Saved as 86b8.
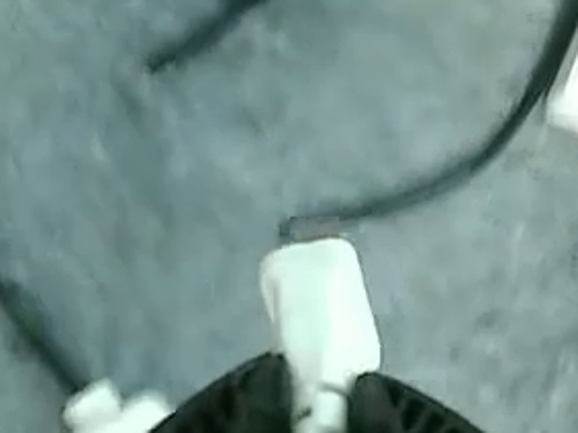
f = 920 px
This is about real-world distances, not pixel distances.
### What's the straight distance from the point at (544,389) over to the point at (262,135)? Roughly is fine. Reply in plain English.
Just about 96 mm.

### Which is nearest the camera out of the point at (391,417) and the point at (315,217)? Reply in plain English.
That would be the point at (391,417).

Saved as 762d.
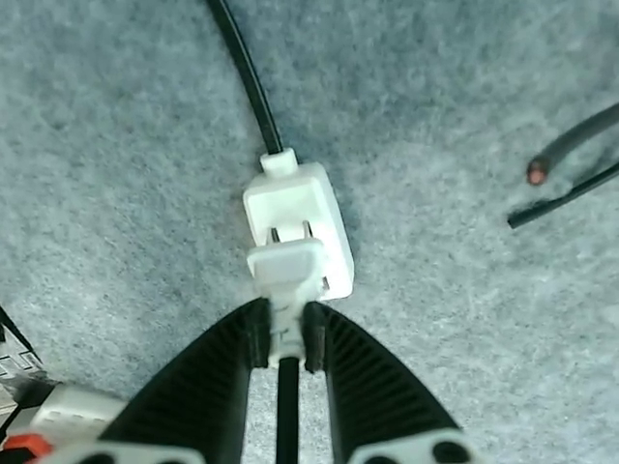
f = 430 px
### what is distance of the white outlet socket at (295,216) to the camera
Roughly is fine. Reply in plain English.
149 mm or so.

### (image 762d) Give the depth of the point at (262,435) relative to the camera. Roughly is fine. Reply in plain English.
Roughly 234 mm.

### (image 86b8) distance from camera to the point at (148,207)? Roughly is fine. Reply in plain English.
It's about 233 mm away.

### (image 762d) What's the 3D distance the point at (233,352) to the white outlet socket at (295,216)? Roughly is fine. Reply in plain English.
Straight line: 58 mm.

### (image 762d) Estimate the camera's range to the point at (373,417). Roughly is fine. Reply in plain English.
The camera is 88 mm from the point at (373,417).

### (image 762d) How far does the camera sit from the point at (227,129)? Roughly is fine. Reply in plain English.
It's roughly 148 mm from the lens.

